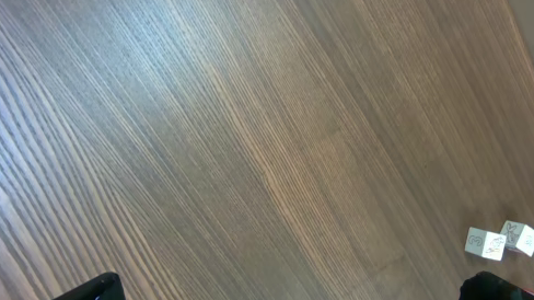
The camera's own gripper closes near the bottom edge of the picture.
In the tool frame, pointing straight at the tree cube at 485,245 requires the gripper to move down.
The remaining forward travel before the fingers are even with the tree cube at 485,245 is 26 cm.
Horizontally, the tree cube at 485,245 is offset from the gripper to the right.
